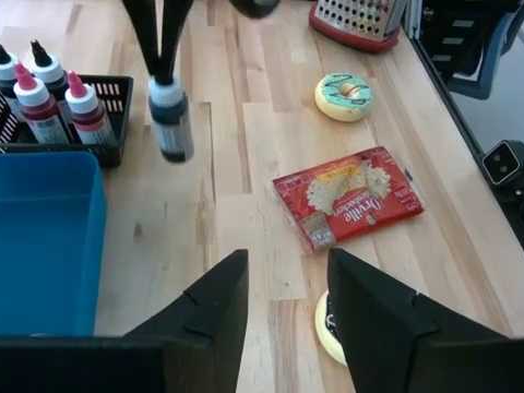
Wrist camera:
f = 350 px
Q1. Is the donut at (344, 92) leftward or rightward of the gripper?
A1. right

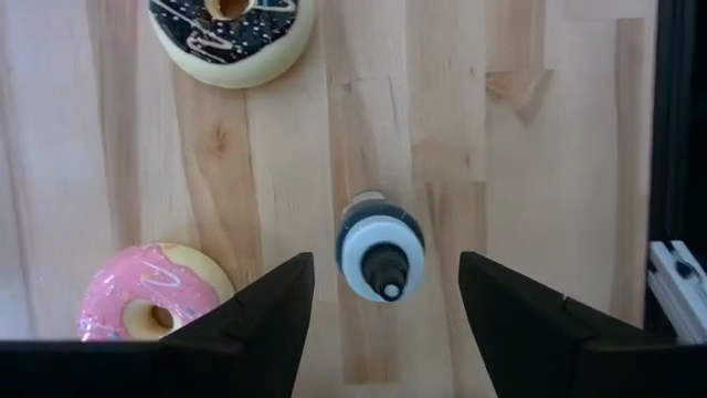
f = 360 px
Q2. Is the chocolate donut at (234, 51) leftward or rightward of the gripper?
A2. left

